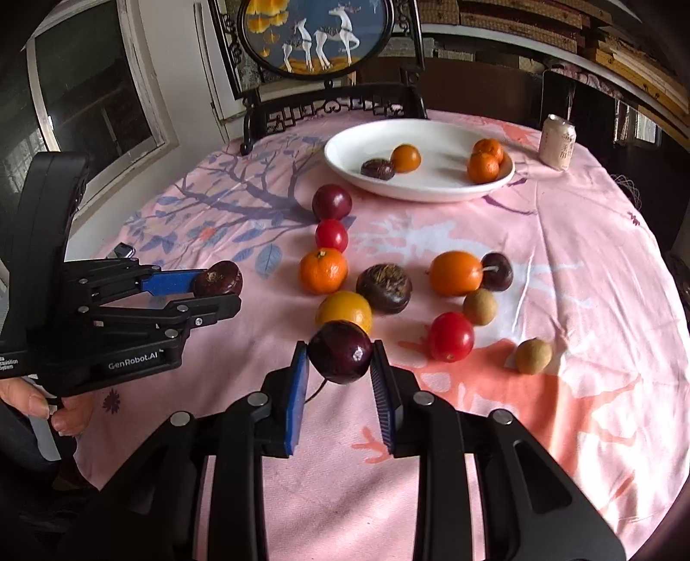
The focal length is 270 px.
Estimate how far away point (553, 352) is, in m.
0.143
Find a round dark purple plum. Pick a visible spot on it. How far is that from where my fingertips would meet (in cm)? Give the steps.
Where the fingertips would meet: at (343, 355), depth ≈ 12.9 cm
Round dark purple plum: at (341, 351), depth ≈ 10.8 cm
Forward = object depth − fingertip depth = 10.8 − 12.9 = -2.1 cm
Right of the fingertips ≈ -0.1 cm
Down from the fingertips ≈ -0.8 cm
Total distance = √(forward² + right² + down²) = √((-2.1)² + (-0.1)² + (-0.8)²) = 2.2 cm
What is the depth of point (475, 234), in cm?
23.1
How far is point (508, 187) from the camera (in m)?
0.282
